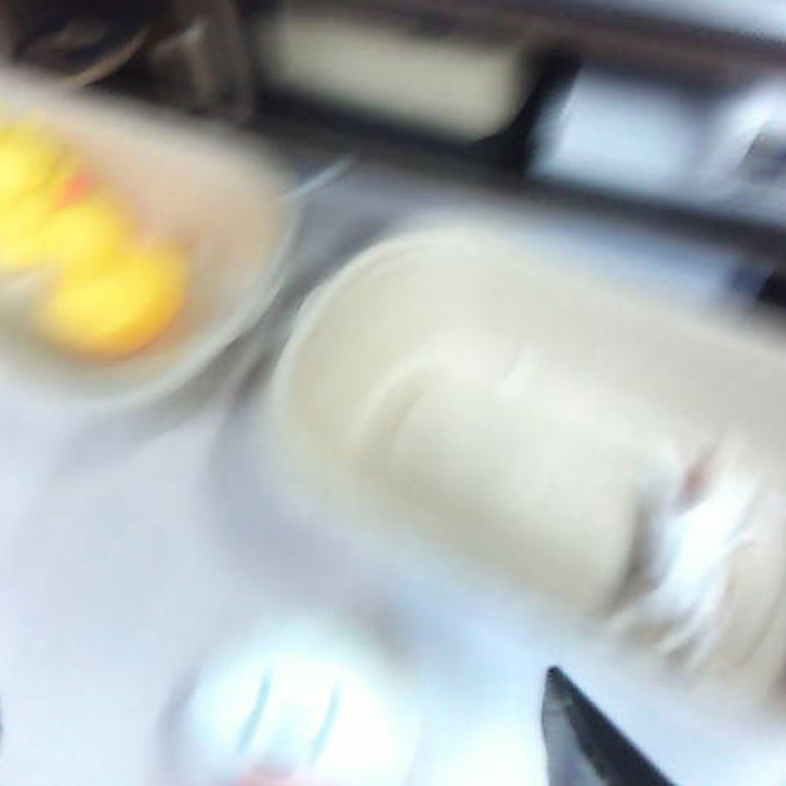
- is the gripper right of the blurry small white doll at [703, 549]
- no
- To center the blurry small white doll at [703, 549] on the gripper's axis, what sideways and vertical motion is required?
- right: 115 mm, down: 77 mm
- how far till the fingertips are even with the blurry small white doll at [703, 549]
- about 107 mm
